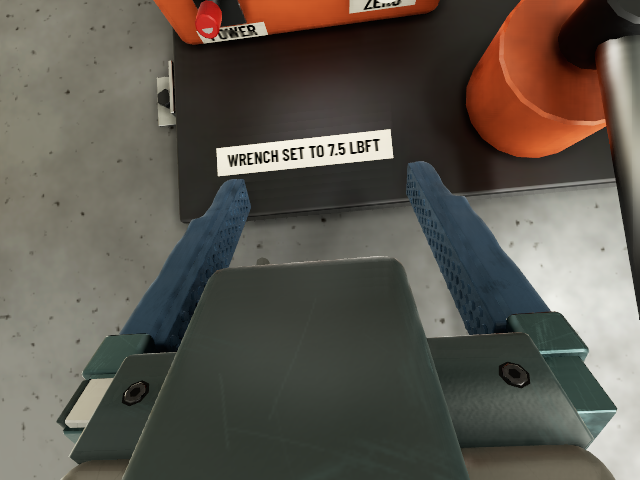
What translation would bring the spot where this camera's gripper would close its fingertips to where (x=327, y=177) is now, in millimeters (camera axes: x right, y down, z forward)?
(2, -14, 53)

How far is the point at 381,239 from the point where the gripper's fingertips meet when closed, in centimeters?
8.2

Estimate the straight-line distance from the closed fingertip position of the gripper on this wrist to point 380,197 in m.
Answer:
0.06

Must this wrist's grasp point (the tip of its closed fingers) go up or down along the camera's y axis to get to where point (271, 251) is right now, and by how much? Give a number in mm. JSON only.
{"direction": "down", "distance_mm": 36}

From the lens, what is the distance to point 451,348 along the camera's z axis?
2.39 inches

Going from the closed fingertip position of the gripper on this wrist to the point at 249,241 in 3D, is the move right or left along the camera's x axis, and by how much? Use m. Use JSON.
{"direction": "left", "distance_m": 0.055}

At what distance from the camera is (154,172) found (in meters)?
0.25

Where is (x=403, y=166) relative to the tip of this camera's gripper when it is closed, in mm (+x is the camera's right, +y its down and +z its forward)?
(52, -21, 49)

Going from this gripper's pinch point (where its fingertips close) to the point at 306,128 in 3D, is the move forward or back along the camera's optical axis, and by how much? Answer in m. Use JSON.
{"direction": "forward", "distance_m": 0.057}

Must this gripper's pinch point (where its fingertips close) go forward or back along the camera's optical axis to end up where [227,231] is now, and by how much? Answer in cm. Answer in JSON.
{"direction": "back", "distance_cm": 3.4}

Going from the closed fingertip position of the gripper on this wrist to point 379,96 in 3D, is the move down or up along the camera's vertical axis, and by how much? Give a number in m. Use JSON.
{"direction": "up", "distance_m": 0.070}

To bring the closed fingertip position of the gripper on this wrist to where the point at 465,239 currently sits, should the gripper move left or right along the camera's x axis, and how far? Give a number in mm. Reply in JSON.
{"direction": "right", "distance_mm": 43}

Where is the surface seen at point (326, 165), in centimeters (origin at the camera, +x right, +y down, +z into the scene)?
(0.4, -5.0, 22.0)

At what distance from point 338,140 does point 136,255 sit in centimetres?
17.2

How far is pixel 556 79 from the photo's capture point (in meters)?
0.16

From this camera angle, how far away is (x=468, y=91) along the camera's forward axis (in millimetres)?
211

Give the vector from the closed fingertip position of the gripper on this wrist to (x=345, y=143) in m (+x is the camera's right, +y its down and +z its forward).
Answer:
(0.014, -0.037, 0.053)

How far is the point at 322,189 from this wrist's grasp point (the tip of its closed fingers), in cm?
5.3

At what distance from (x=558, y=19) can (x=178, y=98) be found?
23.3 cm

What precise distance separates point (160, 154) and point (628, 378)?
361 mm
